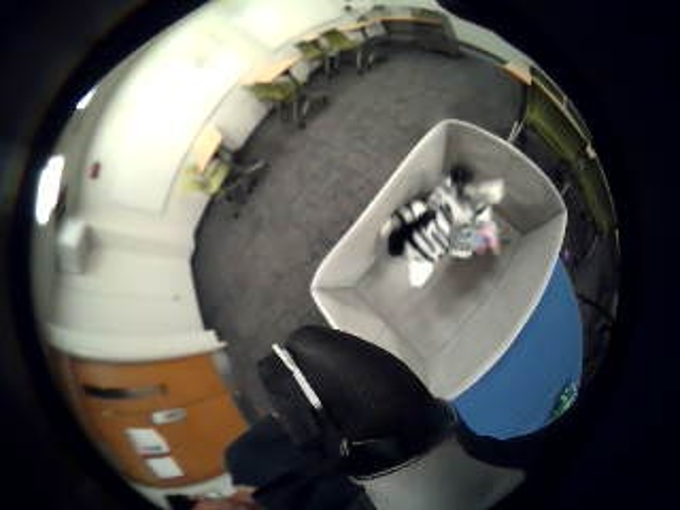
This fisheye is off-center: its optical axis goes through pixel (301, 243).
Question: Less than 3.9 m between the lens and the surface at <277, 134>?
Answer: Yes.

Question: Which has the larger distance to the camera, the surface at <270, 143> or the surface at <309, 309>? Reply in plain English.
Answer: Of the two, the surface at <270, 143> and the surface at <309, 309>, the farther is the surface at <270, 143>.

Question: Tell me if the surface at <253, 258> is nearer to the camera than 3.9 m.
Answer: Yes.

Question: Tell me the distance between the surface at <277, 134> and the surface at <253, 258>. Answer in meters. Roughly is fine. Reply in plain English.
Answer: The straight-line distance between the surface at <277, 134> and the surface at <253, 258> is 1.7 m.

Question: Checking: how far is the surface at <241, 266> from the surface at <309, 309> in meters? Roughly is fine. Reply in plain English.
Answer: The surface at <241, 266> and the surface at <309, 309> are 1.0 m apart.

Question: the surface at <241, 266> further than 4 m from cam
Answer: No.

Question: I need to know which is nearer the camera, the surface at <258, 247> or the surface at <360, 183>. Reply in plain English.
Answer: Of the surface at <258, 247> and the surface at <360, 183>, the one in front from the camera's view is the surface at <360, 183>.

